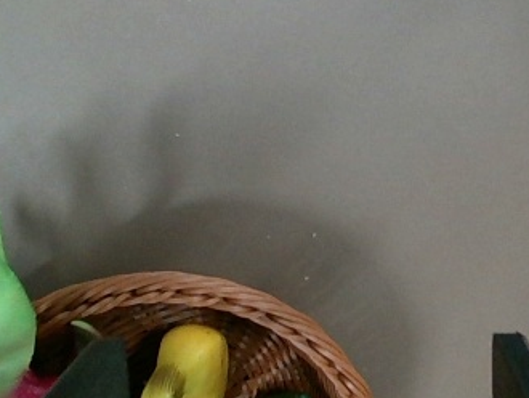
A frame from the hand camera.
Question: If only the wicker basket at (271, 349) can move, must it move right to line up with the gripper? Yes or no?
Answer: Yes

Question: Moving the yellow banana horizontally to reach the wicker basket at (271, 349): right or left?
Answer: Right

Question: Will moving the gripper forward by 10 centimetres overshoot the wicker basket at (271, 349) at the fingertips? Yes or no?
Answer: No

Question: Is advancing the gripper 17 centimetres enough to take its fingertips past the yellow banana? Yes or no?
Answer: Yes

